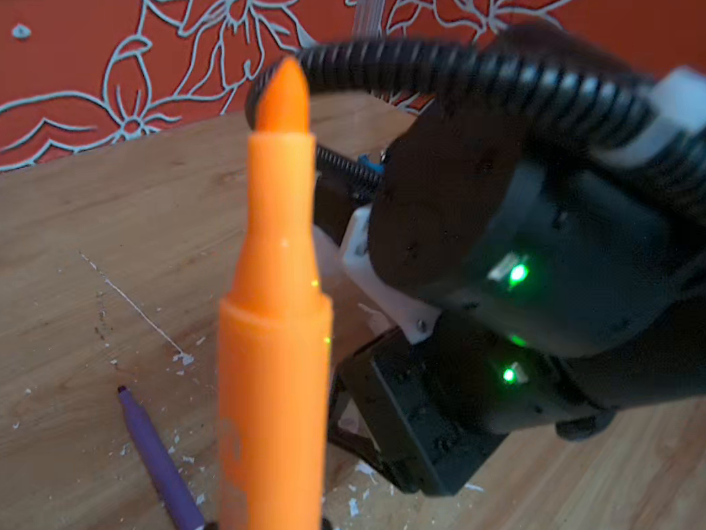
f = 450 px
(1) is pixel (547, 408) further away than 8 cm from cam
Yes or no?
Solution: Yes.
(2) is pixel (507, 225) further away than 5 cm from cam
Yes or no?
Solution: Yes.
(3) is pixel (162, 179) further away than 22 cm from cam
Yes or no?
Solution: Yes.
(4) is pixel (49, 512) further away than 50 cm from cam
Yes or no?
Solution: No.
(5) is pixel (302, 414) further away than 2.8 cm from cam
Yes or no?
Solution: Yes.
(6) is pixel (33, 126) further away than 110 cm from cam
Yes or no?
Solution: No.
